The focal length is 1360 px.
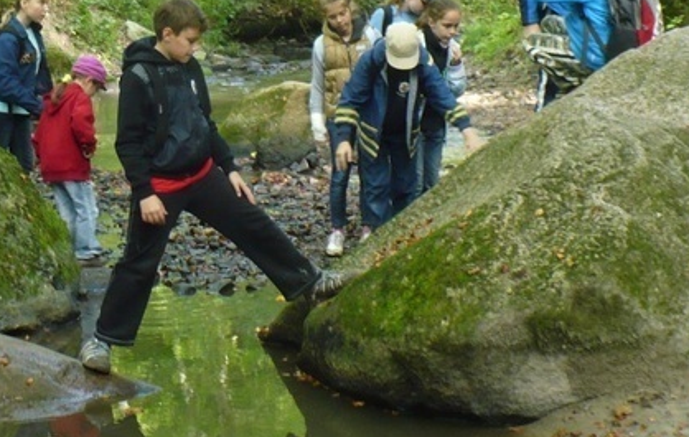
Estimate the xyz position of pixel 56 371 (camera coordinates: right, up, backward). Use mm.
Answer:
(-1646, -882, -7681)

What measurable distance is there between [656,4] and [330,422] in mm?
3770

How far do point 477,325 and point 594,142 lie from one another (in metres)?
1.30

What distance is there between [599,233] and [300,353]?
2.05 metres

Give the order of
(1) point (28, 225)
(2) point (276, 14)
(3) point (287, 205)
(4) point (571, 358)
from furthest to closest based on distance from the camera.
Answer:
(2) point (276, 14)
(3) point (287, 205)
(1) point (28, 225)
(4) point (571, 358)

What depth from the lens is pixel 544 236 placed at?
23.3ft

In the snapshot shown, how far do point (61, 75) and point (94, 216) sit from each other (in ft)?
31.4

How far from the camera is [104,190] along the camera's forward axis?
46.0 ft

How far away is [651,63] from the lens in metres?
8.37

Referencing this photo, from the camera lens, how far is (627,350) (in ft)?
22.9

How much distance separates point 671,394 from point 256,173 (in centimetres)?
828

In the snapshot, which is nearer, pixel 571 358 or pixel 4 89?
pixel 571 358

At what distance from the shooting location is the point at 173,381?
805 centimetres

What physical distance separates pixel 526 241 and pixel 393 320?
2.65 ft

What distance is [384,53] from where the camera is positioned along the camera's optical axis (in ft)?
30.6

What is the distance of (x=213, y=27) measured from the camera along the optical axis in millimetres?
25759

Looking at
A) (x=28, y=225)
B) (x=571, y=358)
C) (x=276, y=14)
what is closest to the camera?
(x=571, y=358)

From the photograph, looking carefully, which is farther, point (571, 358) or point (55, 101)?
point (55, 101)

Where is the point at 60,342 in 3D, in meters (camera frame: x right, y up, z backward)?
(-1.86, -0.81, -8.77)

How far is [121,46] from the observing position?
23069 mm

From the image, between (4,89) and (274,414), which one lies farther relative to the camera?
(4,89)

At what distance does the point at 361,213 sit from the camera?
33.3ft

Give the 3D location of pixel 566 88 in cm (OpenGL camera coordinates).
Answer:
(148, 88, -941)
